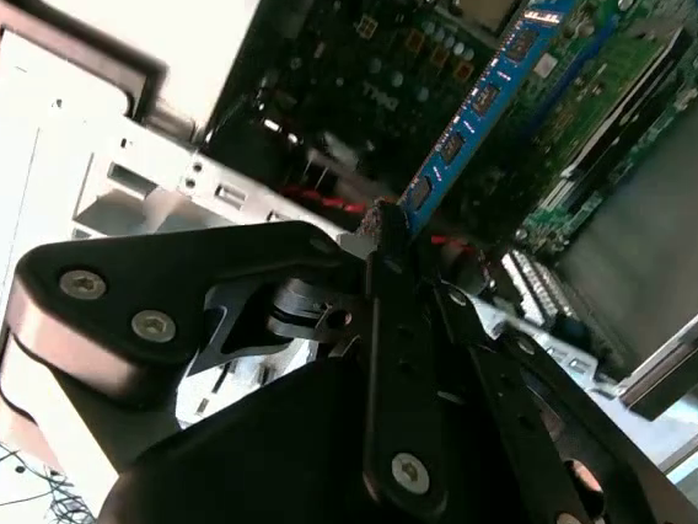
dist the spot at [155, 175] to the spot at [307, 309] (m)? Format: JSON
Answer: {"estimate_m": 0.107}
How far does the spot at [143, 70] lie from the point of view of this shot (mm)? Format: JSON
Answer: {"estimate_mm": 177}
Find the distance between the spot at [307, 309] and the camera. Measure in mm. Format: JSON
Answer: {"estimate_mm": 114}
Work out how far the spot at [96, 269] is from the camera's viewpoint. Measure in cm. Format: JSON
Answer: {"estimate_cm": 8.0}
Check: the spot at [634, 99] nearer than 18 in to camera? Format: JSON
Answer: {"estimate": true}
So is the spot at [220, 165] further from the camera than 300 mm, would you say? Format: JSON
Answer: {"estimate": false}
